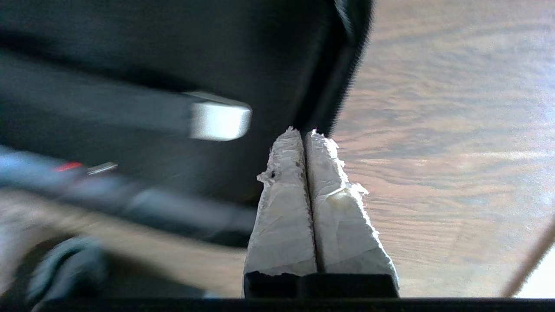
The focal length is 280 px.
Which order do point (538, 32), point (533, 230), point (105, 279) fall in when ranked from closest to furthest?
1. point (538, 32)
2. point (533, 230)
3. point (105, 279)

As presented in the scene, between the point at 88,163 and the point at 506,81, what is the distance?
41.3cm

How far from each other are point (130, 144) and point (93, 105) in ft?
0.134

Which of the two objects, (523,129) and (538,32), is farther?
(523,129)

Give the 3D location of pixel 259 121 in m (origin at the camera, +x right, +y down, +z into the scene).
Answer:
(-0.012, -0.024, 0.188)

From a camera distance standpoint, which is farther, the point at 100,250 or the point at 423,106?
the point at 100,250

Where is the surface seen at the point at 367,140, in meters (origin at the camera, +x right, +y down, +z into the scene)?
(0.114, -0.022, 0.355)

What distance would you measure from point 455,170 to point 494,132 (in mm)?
67

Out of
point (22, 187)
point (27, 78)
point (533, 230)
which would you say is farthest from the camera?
point (533, 230)

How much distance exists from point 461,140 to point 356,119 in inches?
5.48

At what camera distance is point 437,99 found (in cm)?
31.6

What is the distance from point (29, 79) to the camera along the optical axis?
0.163m

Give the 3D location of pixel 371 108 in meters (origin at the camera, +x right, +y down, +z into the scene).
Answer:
(0.111, -0.058, 0.327)

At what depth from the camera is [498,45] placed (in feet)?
0.909

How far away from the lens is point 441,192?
404 millimetres

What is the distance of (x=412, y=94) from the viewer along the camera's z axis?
1.029 ft

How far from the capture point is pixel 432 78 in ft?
0.988

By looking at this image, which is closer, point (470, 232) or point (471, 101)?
point (471, 101)

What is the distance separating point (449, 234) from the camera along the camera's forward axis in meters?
0.460

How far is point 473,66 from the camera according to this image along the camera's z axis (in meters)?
0.291

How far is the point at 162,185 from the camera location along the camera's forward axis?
0.223 metres

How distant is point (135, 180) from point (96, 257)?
1.382 feet

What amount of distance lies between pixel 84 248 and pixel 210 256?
229 mm
